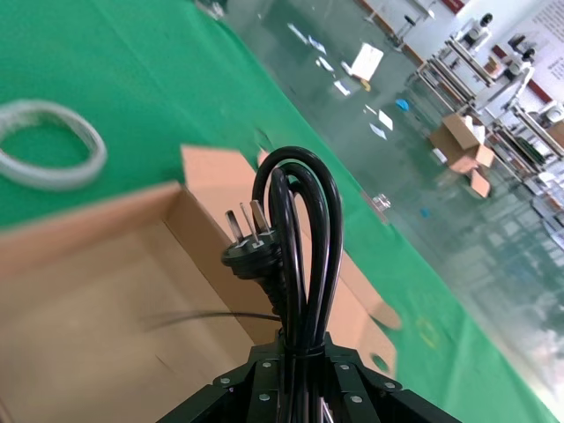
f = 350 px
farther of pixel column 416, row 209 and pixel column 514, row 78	Pixel column 514, row 78.
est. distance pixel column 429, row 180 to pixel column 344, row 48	2.15 m.
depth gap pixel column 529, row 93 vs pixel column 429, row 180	2.43 m.
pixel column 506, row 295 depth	3.02 m.
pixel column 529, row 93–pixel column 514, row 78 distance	0.56 m.
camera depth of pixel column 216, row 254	0.32 m.
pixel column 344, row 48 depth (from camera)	4.43 m.
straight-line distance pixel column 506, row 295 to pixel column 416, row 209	1.15 m.
